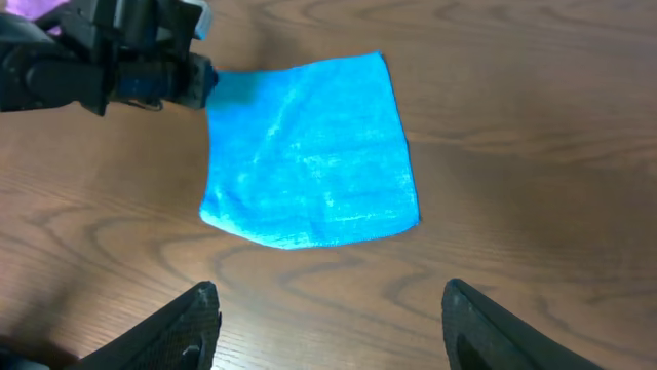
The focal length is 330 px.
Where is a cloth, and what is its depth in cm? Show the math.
Location: (311, 186)
Edge pixels: (210, 167), (405, 143)
Apparent span = √((405 - 210)² + (167 - 143)²) = 196 px
Actual span ≈ 29.3 cm
Depth = focal length × actual span / apparent span = 330 × 29.3 / 196 = 49.3 cm
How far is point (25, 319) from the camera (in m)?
0.456
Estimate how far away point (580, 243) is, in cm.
40.1
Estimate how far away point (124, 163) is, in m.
0.529
